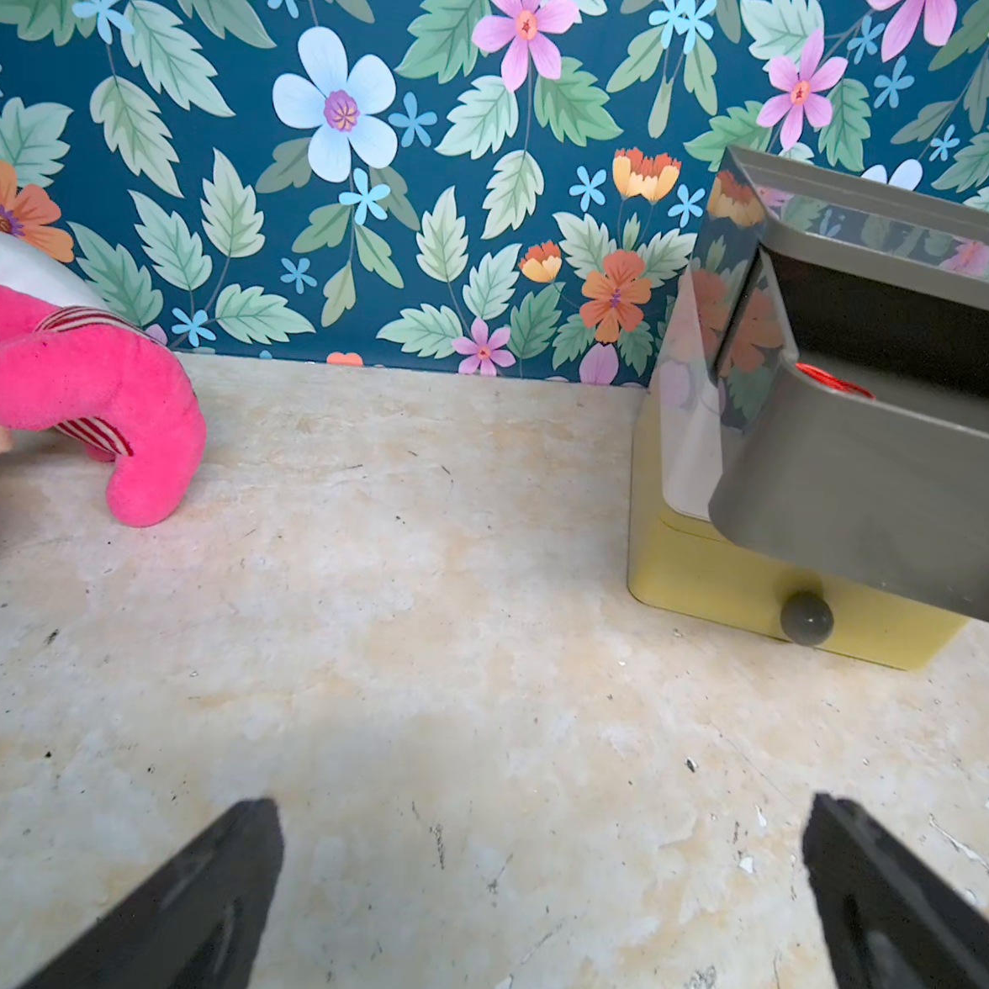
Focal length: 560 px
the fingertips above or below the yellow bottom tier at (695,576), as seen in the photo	below
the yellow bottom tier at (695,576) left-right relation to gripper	right
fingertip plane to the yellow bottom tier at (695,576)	9 inches
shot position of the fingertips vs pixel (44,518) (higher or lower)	lower
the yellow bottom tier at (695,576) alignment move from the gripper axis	right 3 inches / down 4 inches
